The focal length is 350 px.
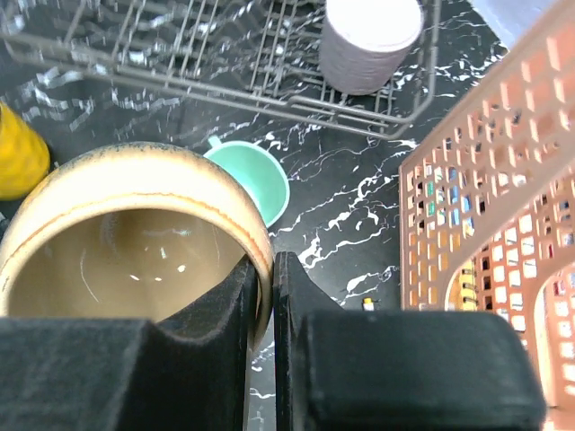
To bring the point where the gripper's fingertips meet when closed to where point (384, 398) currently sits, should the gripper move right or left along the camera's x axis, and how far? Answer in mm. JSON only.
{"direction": "right", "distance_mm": 16}

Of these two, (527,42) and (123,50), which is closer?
(527,42)

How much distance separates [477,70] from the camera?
470mm

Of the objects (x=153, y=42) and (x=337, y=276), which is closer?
(x=337, y=276)

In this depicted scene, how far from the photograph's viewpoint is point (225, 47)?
44.6cm

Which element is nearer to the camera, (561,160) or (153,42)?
(561,160)

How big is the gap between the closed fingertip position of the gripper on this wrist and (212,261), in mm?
57

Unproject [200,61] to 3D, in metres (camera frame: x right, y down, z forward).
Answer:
(-0.108, -0.195, 0.435)

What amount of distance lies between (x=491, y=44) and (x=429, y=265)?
0.357 meters

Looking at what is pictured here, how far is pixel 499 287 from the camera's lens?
0.346 meters

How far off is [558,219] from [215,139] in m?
0.313

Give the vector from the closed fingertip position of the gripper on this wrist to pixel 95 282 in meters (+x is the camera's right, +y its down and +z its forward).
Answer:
(-0.080, 0.012, 0.012)

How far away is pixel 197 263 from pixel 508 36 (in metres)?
0.543

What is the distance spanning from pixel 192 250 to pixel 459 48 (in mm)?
473

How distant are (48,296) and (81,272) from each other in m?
0.026

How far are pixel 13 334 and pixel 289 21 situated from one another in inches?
19.96

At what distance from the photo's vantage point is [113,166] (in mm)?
107

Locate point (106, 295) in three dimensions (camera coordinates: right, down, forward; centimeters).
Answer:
(-8.5, 3.6, 16.4)

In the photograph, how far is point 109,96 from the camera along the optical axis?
416 millimetres

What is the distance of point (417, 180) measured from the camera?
14.61 inches

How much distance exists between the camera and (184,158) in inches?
4.68

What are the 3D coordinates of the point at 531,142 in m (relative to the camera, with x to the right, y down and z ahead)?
(0.146, -0.046, 0.210)

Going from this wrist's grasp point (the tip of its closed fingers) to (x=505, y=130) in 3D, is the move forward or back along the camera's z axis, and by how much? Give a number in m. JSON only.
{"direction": "forward", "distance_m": 0.085}

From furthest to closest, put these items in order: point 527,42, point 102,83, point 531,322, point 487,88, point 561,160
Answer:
point 102,83 > point 531,322 > point 487,88 > point 527,42 > point 561,160

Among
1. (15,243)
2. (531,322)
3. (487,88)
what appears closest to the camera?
(15,243)

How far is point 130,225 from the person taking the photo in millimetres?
180

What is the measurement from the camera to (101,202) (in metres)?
0.100
